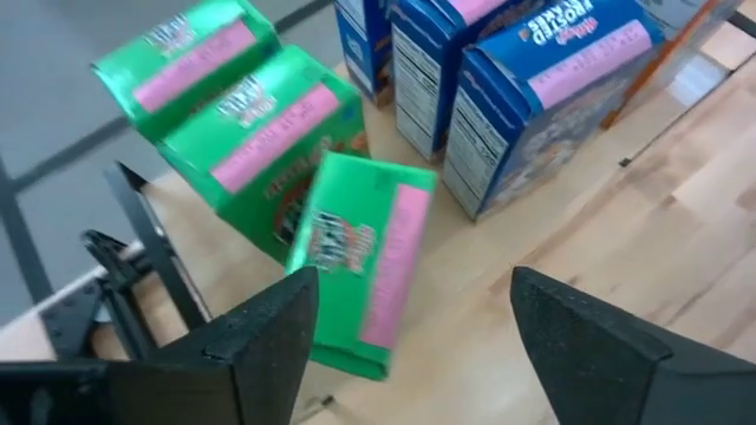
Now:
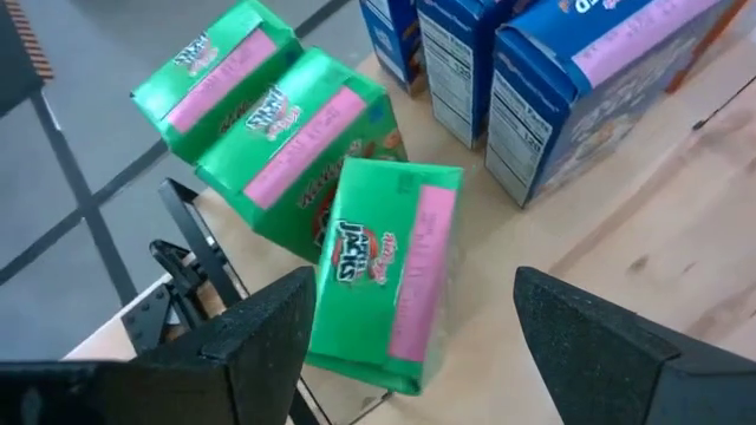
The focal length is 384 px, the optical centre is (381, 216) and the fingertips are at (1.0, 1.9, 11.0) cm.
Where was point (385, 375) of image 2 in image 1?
[354, 360]
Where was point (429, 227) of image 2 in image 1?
[403, 223]
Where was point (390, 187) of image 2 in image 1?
[368, 182]
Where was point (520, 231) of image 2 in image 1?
[470, 243]
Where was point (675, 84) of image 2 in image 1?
[608, 121]
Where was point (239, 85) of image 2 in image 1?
[214, 71]
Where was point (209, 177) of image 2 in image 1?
[175, 157]
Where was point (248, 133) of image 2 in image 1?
[220, 117]
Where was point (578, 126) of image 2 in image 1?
[529, 145]
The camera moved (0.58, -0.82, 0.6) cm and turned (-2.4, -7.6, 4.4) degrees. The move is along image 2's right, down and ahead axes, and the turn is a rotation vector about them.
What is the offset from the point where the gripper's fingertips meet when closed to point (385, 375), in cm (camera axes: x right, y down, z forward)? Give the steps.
Same point in image 1: (354, 360)
Lens distortion: small
Corrected for the turn = (354, 360) rotated by (2.4, 7.6, -4.4) degrees = (415, 342)
Shift in y = 342 - 375 = -33 px
Pixels from centre = 342 - 216 = 126 px
Depth = (focal length × move down - pixels from centre × move ahead) / shift = (384 × (-0.82) - 126 × 0.6) / (-33) = (-314.88 - 75.6) / (-33) = -390.48 / (-33) = 11.8 cm
Right of the camera = (x - centre x) × depth / focal length = (385 - 381) × 11.8 / 384 = 0.1 cm
Down from the camera = (y - centre y) × depth / focal length = (375 - 216) × 11.8 / 384 = 4.9 cm
Offset = (right, down, depth) - fingertips = (0.1, 4.9, 11.8) - (1.0, 1.9, 11.0) = (-0.9, 3.0, 0.8) cm
Would the fingertips close on that exact spot? no
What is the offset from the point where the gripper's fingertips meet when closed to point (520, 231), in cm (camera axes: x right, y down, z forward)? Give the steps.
Same point in image 1: (470, 243)
Lens distortion: small
Corrected for the turn = (470, 243) rotated by (2.4, 7.6, -4.4) degrees = (527, 218)
Shift in y = 218 - 231 = -13 px
Pixels from centre = 218 - 216 = 2 px
Depth = (focal length × move down - pixels from centre × move ahead) / shift = (384 × (-0.82) - 2 × 0.6) / (-13) = (-314.88 - 1.2) / (-13) = -316.08 / (-13) = 24.3 cm
Right of the camera = (x - centre x) × depth / focal length = (520 - 381) × 24.3 / 384 = 8.8 cm
Down from the camera = (y - centre y) × depth / focal length = (231 - 216) × 24.3 / 384 = 0.9 cm
Offset = (right, down, depth) - fingertips = (8.8, 0.9, 24.3) - (1.0, 1.9, 11.0) = (7.8, -1.0, 13.3) cm
Would the fingertips close on that exact spot? no
